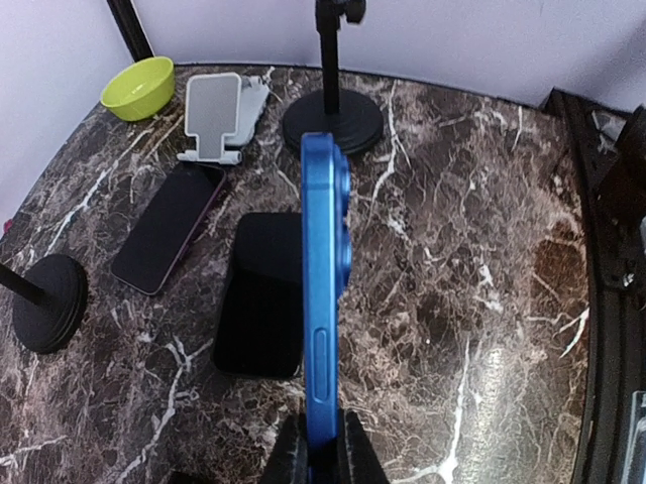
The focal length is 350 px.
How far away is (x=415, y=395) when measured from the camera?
0.231 m

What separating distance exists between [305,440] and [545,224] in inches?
12.51

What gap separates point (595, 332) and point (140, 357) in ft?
1.316

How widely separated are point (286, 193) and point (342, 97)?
137 millimetres

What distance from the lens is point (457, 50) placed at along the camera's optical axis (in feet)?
1.340

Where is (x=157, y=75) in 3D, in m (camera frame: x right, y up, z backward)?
(-0.231, 0.248, -0.434)

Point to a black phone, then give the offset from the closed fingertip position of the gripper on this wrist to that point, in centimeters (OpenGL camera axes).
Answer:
(260, 294), offset (-4.6, 1.3, -18.2)

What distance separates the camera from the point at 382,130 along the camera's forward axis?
1.151 ft

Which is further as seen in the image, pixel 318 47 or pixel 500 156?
pixel 318 47

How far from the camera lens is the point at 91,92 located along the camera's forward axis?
48.3 centimetres

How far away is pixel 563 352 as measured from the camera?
0.228 meters

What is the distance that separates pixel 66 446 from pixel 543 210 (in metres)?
0.513

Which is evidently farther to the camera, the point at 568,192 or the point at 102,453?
the point at 568,192

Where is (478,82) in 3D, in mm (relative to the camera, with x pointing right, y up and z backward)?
(244, 240, -438)

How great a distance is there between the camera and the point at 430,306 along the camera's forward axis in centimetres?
26.4

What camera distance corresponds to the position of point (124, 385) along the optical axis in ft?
0.825

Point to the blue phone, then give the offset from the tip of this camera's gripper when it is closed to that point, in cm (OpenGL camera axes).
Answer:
[325,292], offset (0.0, 4.3, 1.7)

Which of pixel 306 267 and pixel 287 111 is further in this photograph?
pixel 287 111

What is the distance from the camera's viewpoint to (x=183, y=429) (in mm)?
232
